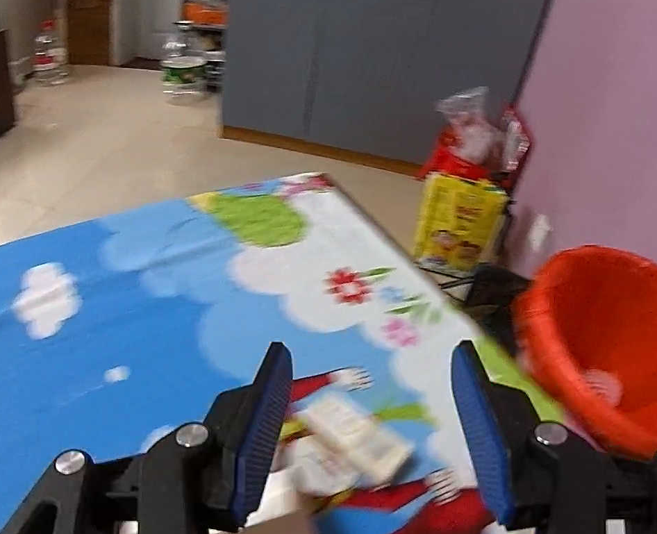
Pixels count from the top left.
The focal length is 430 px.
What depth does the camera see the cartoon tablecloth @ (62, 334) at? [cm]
Its depth is about 28.6 centimetres.
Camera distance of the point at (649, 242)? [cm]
I'd say 58.5 centimetres.
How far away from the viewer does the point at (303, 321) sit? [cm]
I'd estimate 33.2 centimetres.
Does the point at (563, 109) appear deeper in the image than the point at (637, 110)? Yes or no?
yes
